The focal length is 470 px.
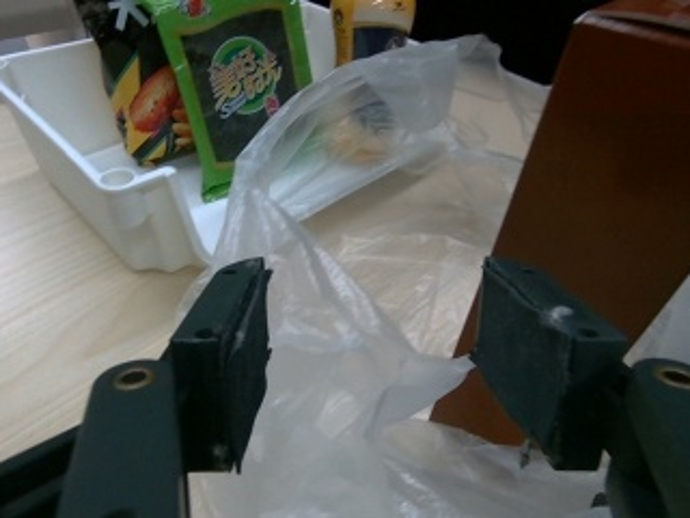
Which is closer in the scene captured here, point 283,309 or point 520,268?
point 520,268

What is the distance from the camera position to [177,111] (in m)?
0.34

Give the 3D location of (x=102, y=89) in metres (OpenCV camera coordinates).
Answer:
(-0.190, -0.133, 0.361)

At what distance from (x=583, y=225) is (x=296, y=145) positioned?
17.8 cm

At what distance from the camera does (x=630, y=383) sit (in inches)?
2.68

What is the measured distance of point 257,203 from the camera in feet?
0.57

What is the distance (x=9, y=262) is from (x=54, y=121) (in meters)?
0.12

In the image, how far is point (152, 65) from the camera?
315 mm

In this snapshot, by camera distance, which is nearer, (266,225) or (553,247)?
(553,247)

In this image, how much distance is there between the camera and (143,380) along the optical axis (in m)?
0.06

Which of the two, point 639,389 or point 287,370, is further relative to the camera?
point 287,370

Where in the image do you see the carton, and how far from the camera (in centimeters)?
(656,162), 11.3 centimeters

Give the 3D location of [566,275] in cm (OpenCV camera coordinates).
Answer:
(6.7, 0.5, 14.3)

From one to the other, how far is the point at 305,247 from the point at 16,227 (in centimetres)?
24.7

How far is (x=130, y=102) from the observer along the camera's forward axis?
0.33 meters

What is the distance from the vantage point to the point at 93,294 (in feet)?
0.89

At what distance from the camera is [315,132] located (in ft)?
0.96

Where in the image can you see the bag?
(333,324)

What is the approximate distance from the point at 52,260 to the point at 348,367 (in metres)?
0.23
